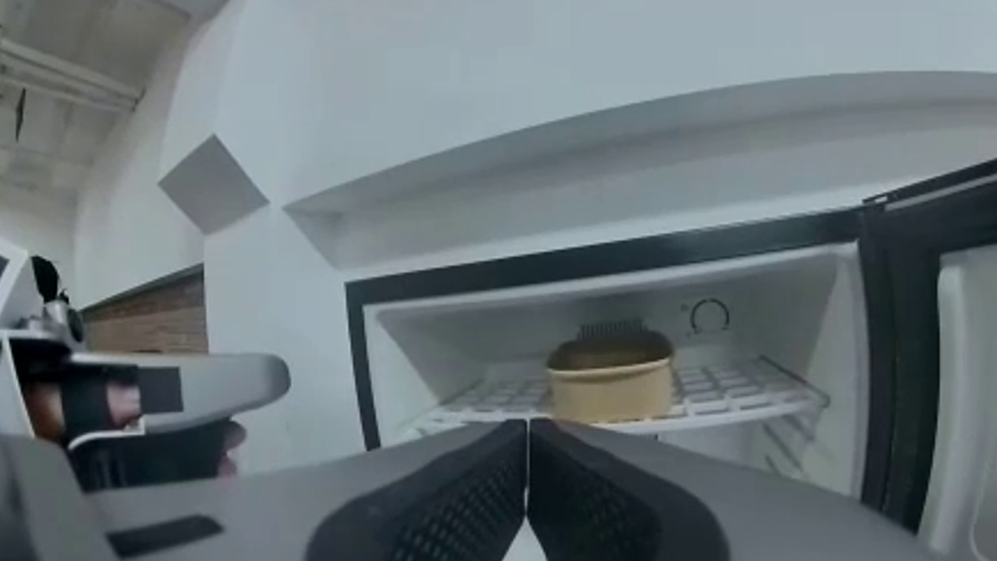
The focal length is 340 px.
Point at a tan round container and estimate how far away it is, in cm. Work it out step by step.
Position in the image: (603, 378)
Edges: (551, 384), (670, 373)
Span in the image = √((670 - 551)² + (384 - 373)²) = 120 px
Real span ≈ 9.5 cm
Distance = focal length × real span / span in the image = 340 × 9.5 / 120 = 26.9 cm
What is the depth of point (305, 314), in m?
0.738
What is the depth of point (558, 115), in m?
0.527
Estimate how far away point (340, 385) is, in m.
0.790
